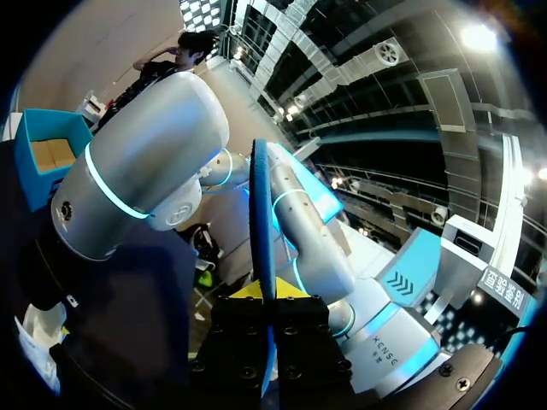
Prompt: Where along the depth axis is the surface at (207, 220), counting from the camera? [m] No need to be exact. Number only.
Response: 2.14

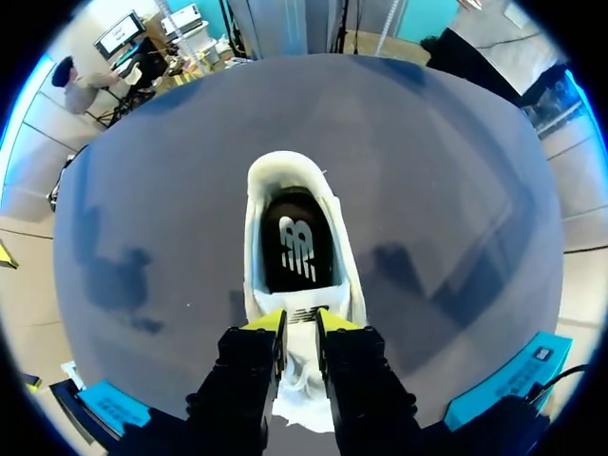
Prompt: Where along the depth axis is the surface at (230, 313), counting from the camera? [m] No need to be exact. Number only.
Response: 0.21

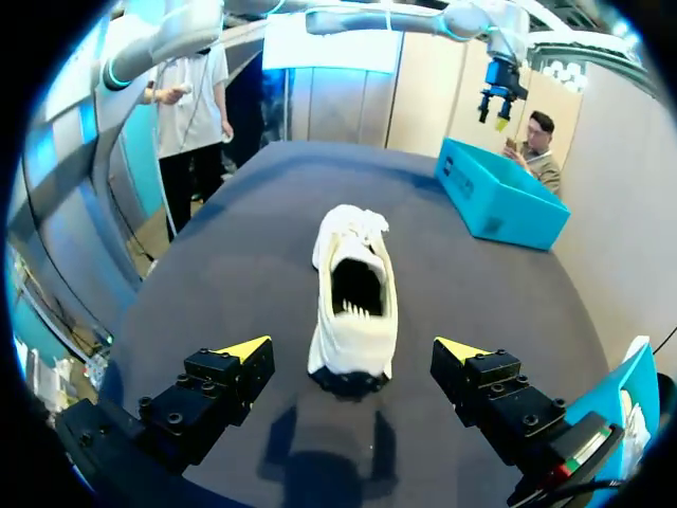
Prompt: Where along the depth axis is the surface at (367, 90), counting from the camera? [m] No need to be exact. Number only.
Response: 1.46

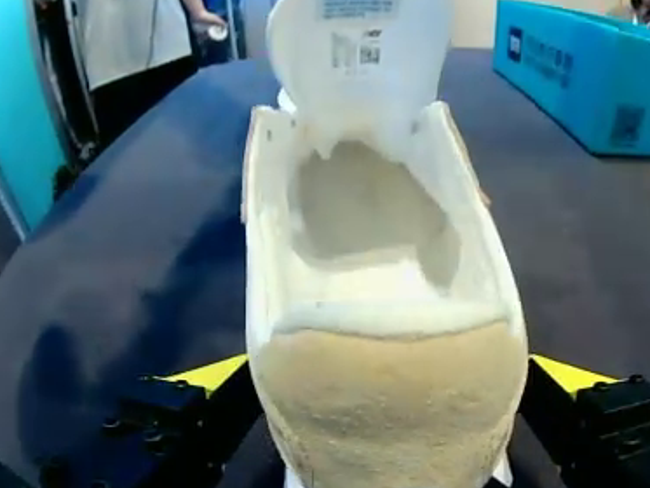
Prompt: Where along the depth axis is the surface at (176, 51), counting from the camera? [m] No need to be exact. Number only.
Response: 1.00

